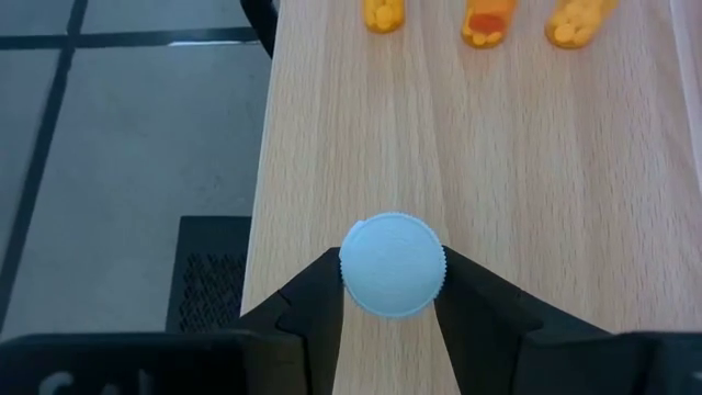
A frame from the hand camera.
Where is the orange medicine bottle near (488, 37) located with respect to the camera? Answer as x, y, z in centimetres, with axes x right, y down, z forward. (6.4, -7.8, 16.8)
